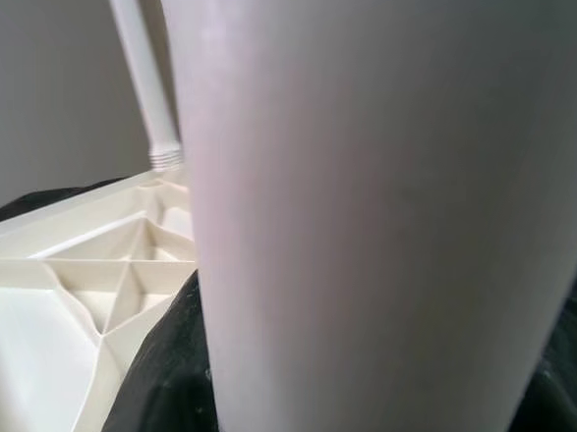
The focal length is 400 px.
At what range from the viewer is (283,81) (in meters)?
0.04

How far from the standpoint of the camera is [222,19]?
42 millimetres

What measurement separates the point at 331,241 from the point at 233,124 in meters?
0.02

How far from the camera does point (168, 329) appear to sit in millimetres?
68

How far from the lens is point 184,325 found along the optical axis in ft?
0.22

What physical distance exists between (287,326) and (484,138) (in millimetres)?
35

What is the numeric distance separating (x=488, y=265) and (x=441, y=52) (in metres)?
0.03

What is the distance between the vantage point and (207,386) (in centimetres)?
6.2

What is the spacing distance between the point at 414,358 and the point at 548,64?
41 mm

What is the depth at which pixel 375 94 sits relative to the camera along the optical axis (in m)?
0.04

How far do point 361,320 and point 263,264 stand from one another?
16 mm

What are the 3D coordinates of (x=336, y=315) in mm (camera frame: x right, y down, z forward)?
(7, 14, 55)

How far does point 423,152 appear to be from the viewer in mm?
46

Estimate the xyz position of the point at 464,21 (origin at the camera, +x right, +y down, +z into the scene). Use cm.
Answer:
(1.8, -2.0, 4.1)

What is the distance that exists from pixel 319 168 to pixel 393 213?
11 mm

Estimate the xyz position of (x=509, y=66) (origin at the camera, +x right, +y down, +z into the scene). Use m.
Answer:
(0.024, -0.016, 0.043)

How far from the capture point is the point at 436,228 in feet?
0.16

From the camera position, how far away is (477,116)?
45 mm
